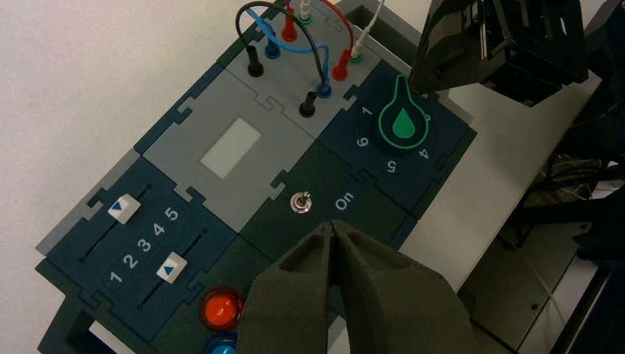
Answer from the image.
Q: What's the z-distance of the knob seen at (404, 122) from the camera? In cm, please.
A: Around 26.4 centimeters.
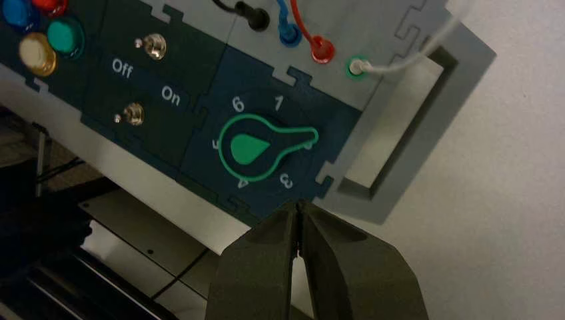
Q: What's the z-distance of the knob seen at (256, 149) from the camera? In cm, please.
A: Around 17.8 centimeters.
